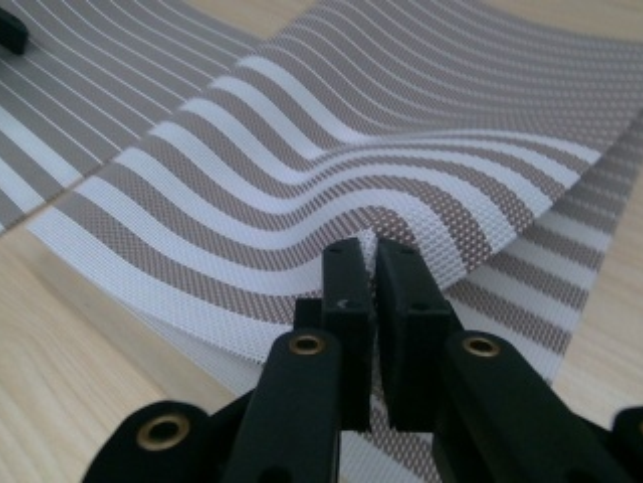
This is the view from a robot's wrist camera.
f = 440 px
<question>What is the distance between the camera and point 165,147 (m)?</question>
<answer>0.211 metres</answer>
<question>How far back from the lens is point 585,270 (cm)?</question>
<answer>18.8 centimetres</answer>
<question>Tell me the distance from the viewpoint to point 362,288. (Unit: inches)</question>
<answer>3.4 inches</answer>
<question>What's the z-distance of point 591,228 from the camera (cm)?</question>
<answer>20.0 centimetres</answer>
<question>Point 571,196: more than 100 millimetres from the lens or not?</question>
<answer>yes</answer>
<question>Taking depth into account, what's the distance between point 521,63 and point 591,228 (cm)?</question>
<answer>13.3 centimetres</answer>
